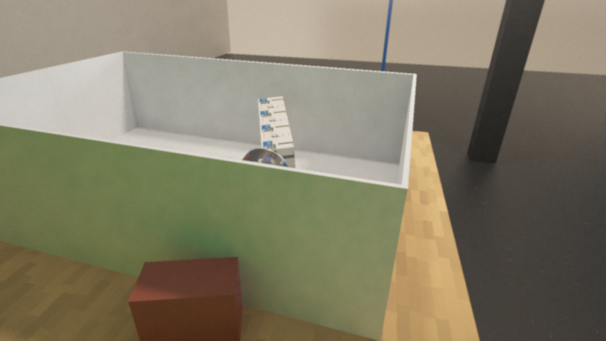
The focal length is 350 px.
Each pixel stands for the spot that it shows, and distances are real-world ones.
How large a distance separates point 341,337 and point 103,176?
11.09 inches

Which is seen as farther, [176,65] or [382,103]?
[176,65]

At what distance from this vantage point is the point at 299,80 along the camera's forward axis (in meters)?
0.66

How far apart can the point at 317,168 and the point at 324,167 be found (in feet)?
0.05

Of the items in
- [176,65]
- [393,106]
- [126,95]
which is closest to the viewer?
[393,106]

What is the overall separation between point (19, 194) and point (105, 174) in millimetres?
144

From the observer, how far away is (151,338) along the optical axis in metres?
0.32

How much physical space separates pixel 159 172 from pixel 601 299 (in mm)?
1497

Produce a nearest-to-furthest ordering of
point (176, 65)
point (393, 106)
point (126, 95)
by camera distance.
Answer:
point (393, 106) → point (176, 65) → point (126, 95)

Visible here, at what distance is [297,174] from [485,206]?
1.67m

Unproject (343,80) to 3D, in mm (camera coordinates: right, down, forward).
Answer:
(72, -161, 638)

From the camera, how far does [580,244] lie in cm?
145.0

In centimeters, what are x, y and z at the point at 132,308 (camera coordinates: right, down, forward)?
(-14.3, 11.6, 29.8)

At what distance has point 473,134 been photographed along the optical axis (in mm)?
2112

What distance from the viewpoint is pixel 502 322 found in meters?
1.11

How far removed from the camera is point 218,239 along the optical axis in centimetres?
34.3

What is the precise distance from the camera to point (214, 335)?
1.060ft

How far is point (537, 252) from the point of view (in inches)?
55.17

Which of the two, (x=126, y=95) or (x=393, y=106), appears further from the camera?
(x=126, y=95)

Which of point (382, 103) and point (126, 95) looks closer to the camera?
point (382, 103)

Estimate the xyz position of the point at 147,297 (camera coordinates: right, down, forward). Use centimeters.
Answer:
(-13.1, 10.7, 29.8)

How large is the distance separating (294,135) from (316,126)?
5.3 cm

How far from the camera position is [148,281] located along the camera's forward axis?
31.4 centimetres
